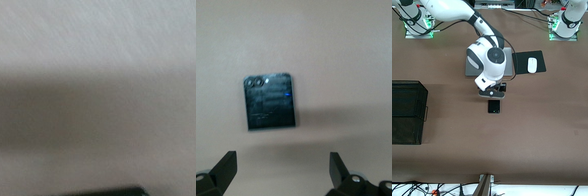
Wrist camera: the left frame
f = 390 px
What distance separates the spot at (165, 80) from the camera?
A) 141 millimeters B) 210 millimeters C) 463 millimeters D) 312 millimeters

A

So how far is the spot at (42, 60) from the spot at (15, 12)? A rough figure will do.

18 millimeters.

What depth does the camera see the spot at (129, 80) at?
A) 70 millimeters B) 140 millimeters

B

